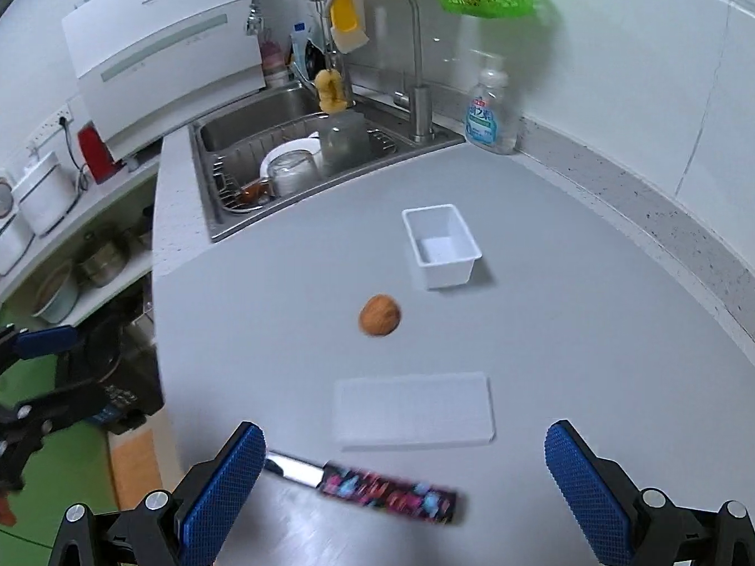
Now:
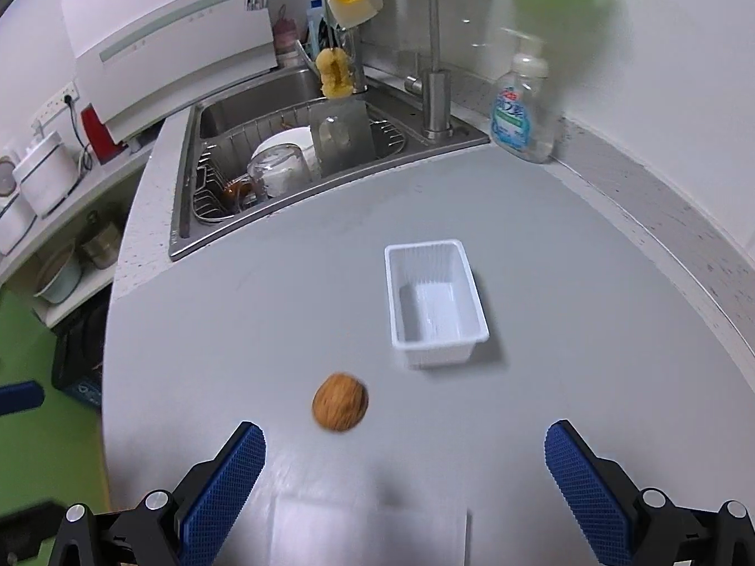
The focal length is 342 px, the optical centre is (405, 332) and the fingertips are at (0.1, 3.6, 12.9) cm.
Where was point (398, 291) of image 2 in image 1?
[415, 240]
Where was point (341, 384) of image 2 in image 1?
[381, 299]
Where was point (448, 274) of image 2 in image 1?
[448, 230]
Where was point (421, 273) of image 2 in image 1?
[428, 230]
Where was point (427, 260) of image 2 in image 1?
[432, 220]
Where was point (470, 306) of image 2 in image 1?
[467, 243]
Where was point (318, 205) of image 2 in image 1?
[335, 194]
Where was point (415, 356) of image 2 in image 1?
[432, 274]
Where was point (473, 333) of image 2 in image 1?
[471, 255]
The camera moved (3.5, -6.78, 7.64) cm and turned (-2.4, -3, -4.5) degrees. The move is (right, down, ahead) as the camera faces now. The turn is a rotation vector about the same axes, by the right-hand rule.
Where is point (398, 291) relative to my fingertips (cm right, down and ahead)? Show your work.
Match in image 1: (415, 240)
Lens distortion: small
With the camera's turn undone = (415, 240) rotated by (2.4, 3, 4.5) degrees = (441, 226)
Shift in y = 226 - 291 = -65 px
Pixels from centre = 226 - 332 = -106 px
Depth = (focal length * move down - pixels from centre * move ahead) / shift = (342 * (-6.78) - (-106) * 7.64) / (-65) = (-2318.76 - (-809.84)) / (-65) = -1508.92 / (-65) = 23.2 cm
Right of the camera = (x - centre x) * depth / focal length = (398 - 405) * 23.2 / 342 = -0.5 cm
Down from the camera = (y - centre y) * depth / focal length = (291 - 332) * 23.2 / 342 = -2.8 cm
From the fingertips = (right, down, depth) - fingertips = (-0.5, -2.8, 23.2) - (0.1, 3.6, 12.9) = (-0.6, -6.4, 10.3) cm
Between the fingers? no
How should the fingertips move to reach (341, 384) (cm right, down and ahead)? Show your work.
Match in image 1: (381, 299)
Lens distortion: small
With the camera's turn undone = (381, 299) rotated by (2.4, 3, 4.5) degrees = (402, 283)
Shift in y = 283 - 384 = -101 px
Pixels from centre = 283 - 332 = -49 px
Depth = (focal length * move down - pixels from centre * move ahead) / shift = (342 * (-6.78) - (-49) * 7.64) / (-101) = (-2318.76 - (-374.36)) / (-101) = -1944.4 / (-101) = 19.3 cm
Right of the camera = (x - centre x) * depth / focal length = (341 - 405) * 19.3 / 342 = -3.6 cm
Down from the camera = (y - centre y) * depth / focal length = (384 - 332) * 19.3 / 342 = 2.9 cm
From the fingertips = (right, down, depth) - fingertips = (-3.6, 2.9, 19.3) - (0.1, 3.6, 12.9) = (-3.7, -0.7, 6.4) cm
Between the fingers? no
